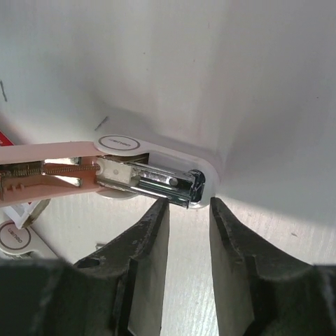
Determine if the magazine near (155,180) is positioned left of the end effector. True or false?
True.
